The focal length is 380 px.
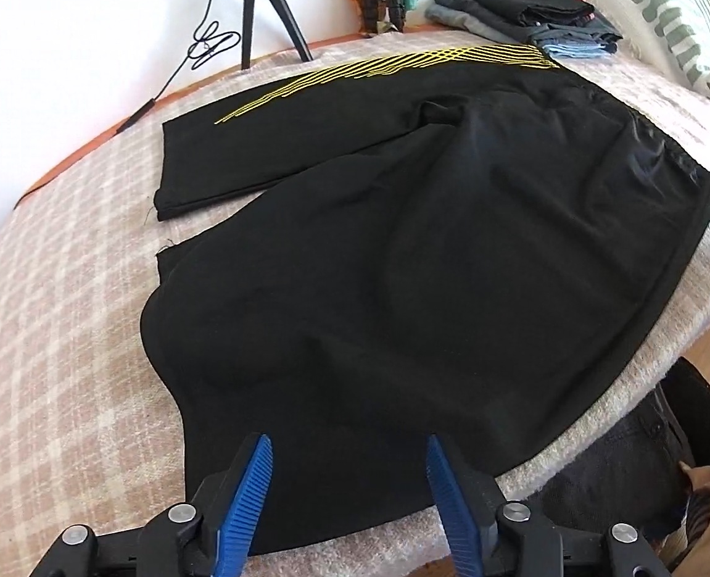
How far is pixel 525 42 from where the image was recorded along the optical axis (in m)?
0.426

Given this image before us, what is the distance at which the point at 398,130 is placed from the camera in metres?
0.258

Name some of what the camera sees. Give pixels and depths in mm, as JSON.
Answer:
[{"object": "plaid blanket", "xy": [48, 302], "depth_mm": 228}]

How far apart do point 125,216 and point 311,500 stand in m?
0.274

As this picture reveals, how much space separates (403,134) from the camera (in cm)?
25.4

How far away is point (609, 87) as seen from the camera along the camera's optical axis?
38.0 centimetres

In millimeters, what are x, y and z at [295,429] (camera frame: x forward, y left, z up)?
(134, 23, -53)

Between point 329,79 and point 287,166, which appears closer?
point 287,166

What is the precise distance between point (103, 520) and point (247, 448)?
0.379 feet

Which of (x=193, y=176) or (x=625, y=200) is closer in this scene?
(x=625, y=200)

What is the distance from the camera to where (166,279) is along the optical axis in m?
0.184

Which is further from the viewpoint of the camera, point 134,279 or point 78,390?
point 134,279

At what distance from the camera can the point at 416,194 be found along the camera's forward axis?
0.206m

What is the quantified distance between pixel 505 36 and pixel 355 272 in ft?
1.754

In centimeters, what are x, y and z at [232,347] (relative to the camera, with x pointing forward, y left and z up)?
(15.5, 5.3, -2.5)

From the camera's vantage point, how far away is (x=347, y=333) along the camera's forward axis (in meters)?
0.157

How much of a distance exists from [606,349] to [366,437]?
0.115 m

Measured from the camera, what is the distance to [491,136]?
0.231 meters
